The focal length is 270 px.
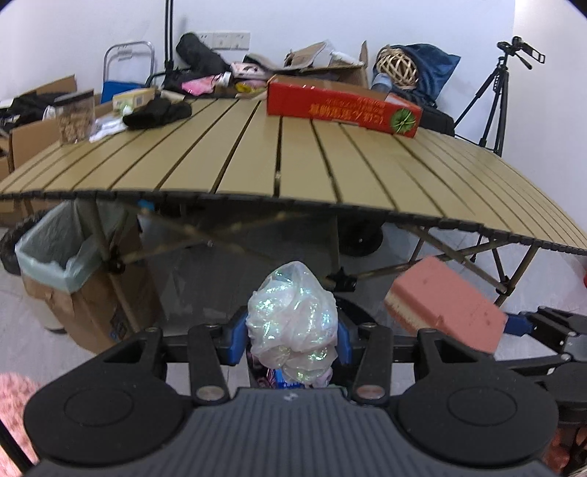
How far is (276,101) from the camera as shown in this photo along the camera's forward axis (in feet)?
1.623

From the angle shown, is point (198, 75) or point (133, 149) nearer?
point (133, 149)

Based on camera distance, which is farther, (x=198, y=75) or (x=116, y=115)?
(x=198, y=75)

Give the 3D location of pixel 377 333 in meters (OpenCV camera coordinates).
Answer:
(0.031, 0.031, 0.092)

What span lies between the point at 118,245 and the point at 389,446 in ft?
1.749

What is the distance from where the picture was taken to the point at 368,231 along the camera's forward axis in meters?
0.893

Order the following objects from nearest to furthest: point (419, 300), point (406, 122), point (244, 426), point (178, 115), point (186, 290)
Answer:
point (244, 426)
point (419, 300)
point (178, 115)
point (406, 122)
point (186, 290)

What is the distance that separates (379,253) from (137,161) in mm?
897

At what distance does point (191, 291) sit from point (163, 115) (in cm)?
52.4

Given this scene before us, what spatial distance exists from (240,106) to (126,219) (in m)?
0.363

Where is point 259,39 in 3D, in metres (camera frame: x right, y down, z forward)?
(-0.145, -0.932, 0.973)

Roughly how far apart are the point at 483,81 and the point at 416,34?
49.3cm

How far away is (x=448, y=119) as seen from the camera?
855 millimetres

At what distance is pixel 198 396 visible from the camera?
0.057 m

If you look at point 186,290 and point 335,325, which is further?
point 186,290

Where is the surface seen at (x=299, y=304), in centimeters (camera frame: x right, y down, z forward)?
(0.4, 2.7, 12.5)

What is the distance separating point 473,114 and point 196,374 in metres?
1.698

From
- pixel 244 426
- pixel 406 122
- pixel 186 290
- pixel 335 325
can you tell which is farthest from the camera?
pixel 186 290

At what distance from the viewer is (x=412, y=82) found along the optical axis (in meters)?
0.938

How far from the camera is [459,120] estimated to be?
40.57 inches

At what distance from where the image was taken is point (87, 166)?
0.921ft

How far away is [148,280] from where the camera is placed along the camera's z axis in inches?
24.14

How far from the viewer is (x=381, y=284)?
88.6 centimetres
